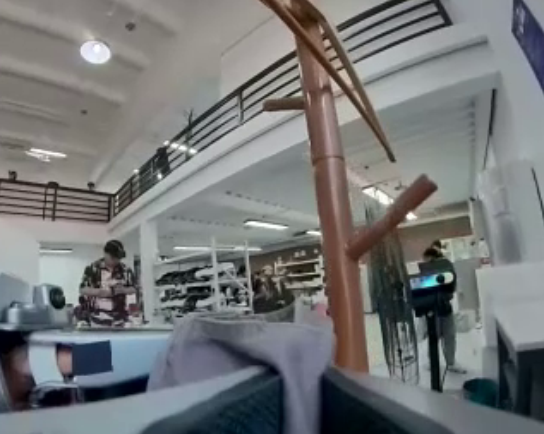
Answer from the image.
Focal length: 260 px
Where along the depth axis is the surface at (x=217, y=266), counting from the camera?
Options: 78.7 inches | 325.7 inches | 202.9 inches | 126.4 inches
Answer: 126.4 inches
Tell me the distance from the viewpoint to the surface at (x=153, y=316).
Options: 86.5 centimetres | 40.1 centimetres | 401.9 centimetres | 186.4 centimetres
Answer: 401.9 centimetres
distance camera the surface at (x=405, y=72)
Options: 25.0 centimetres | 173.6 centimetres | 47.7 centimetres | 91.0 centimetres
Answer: 173.6 centimetres
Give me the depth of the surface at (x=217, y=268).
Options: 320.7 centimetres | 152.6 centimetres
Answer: 320.7 centimetres
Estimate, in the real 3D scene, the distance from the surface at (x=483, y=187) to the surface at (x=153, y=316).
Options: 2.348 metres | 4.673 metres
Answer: 4.673 metres
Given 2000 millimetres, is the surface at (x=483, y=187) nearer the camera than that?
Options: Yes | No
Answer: Yes
